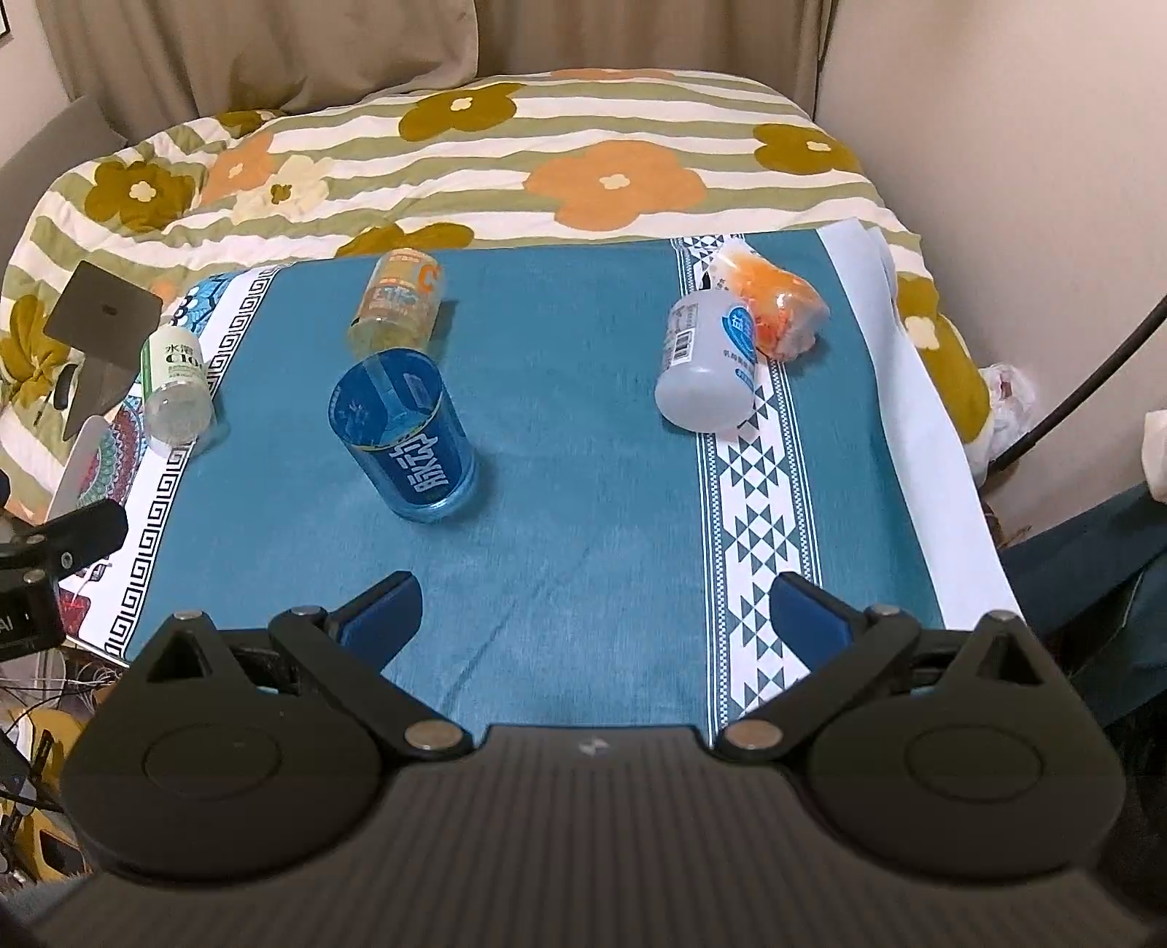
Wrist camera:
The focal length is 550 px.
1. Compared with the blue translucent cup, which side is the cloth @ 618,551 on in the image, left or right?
Right
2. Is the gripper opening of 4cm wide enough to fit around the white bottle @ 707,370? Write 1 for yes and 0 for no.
0
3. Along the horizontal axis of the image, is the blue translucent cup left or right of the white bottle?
Left
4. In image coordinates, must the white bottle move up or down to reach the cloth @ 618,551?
Down
